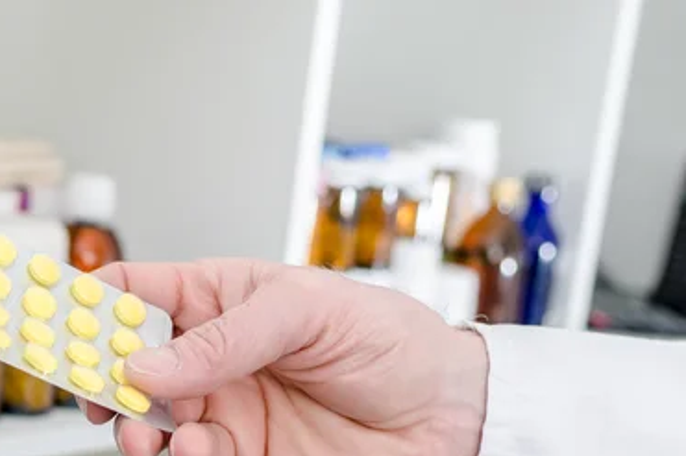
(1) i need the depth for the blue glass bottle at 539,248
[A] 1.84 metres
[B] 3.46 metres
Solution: [A] 1.84 metres
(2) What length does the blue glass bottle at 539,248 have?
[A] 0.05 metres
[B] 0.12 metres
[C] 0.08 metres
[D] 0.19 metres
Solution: [B] 0.12 metres
